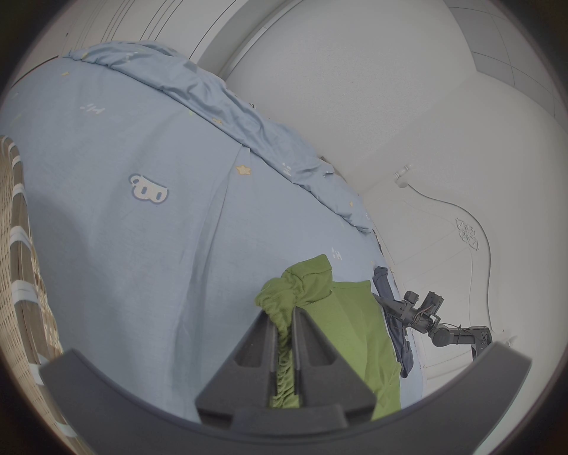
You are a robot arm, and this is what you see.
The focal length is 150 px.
**Question:** Along the viewing direction, how far away is pixel (x=347, y=302)? (in mm) Reply in plain English.
**Answer:** It's roughly 269 millimeters from the lens.

**Question:** Along the viewing direction, how far away is pixel (x=389, y=125)? (in mm) Reply in plain English.
**Answer:** It's roughly 1201 millimeters from the lens.

**Question:** Along the viewing direction, how far away is pixel (x=332, y=153)? (in mm) Reply in plain English.
**Answer:** It's roughly 1456 millimeters from the lens.

**Question:** Along the viewing direction, how far away is pixel (x=253, y=91)? (in mm) Reply in plain English.
**Answer:** It's roughly 987 millimeters from the lens.

**Question:** Along the viewing direction, how far away is pixel (x=201, y=241)? (in mm) Reply in plain English.
**Answer:** It's roughly 158 millimeters from the lens.

**Question:** Along the viewing direction, how far away is pixel (x=230, y=349)? (in mm) Reply in plain English.
**Answer:** It's roughly 115 millimeters from the lens.

